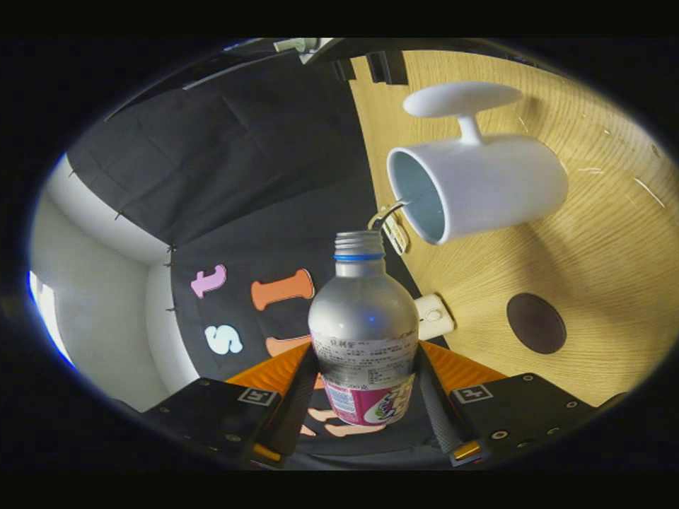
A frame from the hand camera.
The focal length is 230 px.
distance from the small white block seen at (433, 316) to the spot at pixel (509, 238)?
about 0.327 metres
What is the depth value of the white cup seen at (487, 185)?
about 0.087 metres
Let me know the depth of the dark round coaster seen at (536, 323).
about 0.157 metres
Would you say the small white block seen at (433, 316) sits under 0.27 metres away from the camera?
no
